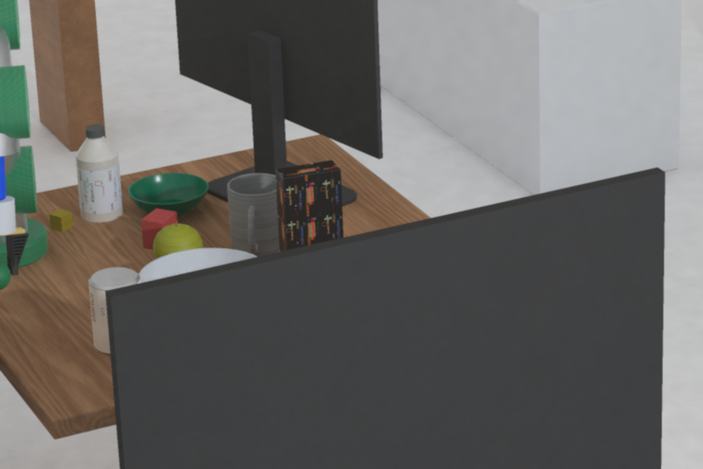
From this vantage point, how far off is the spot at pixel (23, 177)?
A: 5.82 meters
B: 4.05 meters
B
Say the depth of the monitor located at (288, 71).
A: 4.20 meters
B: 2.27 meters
A
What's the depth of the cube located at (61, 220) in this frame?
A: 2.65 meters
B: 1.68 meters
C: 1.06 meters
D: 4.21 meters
D
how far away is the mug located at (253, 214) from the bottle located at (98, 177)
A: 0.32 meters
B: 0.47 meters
A
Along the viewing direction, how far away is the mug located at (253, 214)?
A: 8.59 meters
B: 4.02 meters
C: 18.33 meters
B
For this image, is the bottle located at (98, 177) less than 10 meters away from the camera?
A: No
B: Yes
B
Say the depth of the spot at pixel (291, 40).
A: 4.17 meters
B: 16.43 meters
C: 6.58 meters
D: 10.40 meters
A
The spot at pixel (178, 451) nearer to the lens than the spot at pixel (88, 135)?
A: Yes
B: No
A
